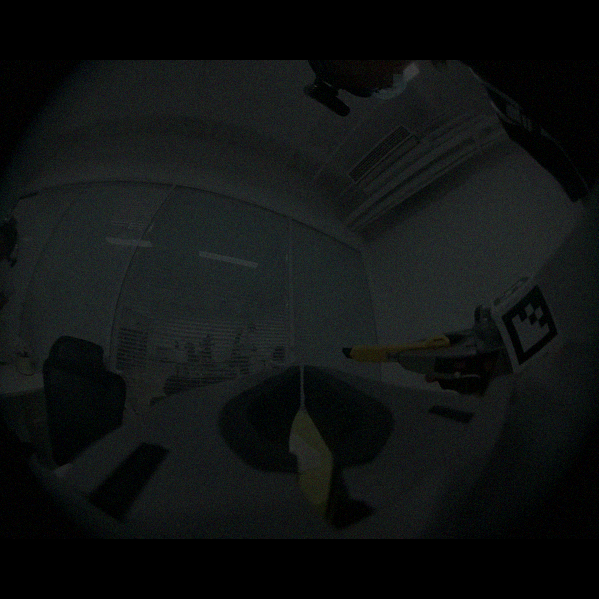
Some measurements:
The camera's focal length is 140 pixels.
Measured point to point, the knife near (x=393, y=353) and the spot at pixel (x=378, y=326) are 1509 mm apart.
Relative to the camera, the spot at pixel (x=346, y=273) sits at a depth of 1443 mm.
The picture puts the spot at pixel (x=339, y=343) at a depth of 1115 mm.
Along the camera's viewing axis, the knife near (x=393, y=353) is 171 mm out.
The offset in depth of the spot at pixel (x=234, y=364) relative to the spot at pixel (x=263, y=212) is -416 mm.
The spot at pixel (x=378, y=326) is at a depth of 1460 mm.
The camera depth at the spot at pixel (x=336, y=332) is 1129 mm.
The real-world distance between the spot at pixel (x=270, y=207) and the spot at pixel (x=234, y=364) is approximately 1297 mm.
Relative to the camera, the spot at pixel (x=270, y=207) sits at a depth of 1158 mm.
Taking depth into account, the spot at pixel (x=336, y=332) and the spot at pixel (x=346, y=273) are 657 mm apart.
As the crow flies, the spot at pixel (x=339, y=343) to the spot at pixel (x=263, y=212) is 1314 mm.
